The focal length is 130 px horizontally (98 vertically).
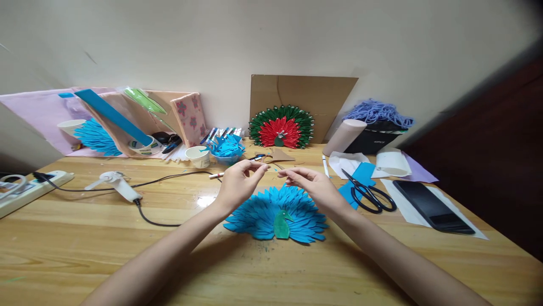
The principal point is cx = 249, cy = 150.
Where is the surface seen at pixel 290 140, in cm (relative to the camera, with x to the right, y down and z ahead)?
(15.8, -5.2, 51.7)

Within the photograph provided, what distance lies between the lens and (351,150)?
482 millimetres

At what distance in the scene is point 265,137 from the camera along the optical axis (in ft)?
1.689

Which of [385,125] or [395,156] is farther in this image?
[395,156]

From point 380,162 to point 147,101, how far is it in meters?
0.799

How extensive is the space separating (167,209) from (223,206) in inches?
8.45

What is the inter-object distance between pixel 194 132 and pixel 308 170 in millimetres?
385

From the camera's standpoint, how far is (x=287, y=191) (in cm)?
35.4

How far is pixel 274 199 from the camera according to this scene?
334 mm

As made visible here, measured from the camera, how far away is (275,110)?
47.2 centimetres

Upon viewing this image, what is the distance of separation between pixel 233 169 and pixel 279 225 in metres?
0.199

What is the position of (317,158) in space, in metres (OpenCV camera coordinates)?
(0.246, 0.036, 0.483)

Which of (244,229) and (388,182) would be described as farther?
(388,182)

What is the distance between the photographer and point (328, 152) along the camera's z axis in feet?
1.606

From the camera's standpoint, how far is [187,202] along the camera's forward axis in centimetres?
33.6

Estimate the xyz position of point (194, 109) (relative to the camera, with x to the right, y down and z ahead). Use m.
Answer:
(-0.182, -0.179, 0.438)

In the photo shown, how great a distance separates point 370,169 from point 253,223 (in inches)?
17.02

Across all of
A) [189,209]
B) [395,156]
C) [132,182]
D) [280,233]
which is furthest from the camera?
[395,156]

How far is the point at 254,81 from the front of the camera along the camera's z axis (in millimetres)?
413

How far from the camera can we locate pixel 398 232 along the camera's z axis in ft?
0.951

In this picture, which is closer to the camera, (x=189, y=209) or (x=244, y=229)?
(x=244, y=229)

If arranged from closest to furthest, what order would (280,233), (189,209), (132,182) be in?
(280,233), (189,209), (132,182)

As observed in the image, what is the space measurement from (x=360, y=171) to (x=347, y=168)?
3.6 cm
